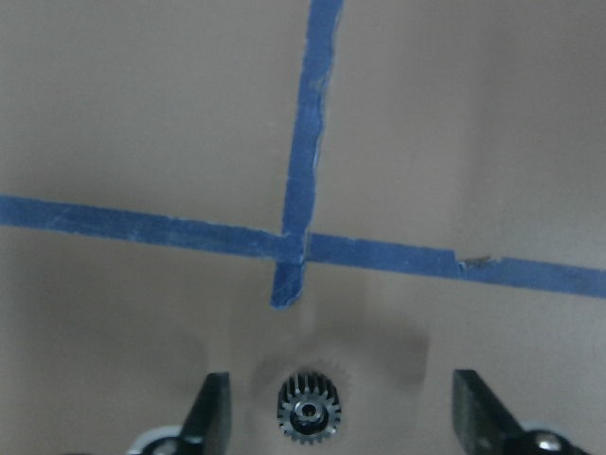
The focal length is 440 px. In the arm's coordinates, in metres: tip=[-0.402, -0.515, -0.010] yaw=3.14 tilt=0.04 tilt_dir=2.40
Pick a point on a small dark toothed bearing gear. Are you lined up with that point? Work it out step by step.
Small dark toothed bearing gear: at (308, 400)
Where the gripper would land: (339, 386)
Gap right in the image ≈ -0.012 m
Gap up in the image ≈ 0.001 m
Image right, in the arm's axes = (cos(yaw), sin(yaw)) = (cos(3.14), sin(3.14)) = (-1.000, 0.002)
Image up, in the arm's axes = (-sin(yaw), cos(yaw)) = (-0.002, -1.000)
Move = gap right × image right + gap up × image up = -0.012 × (-1.000, 0.002) + 0.001 × (-0.002, -1.000) = (0.012, -0.001) m
Goal = tip + move = (-0.402, -0.515) + (0.012, -0.001) = (-0.390, -0.516) m
Distance to move = √(0.012² + (-0.001)²) = 0.012 m
Lined up (within 0.02 m)? 0.012 < 0.02, so yes
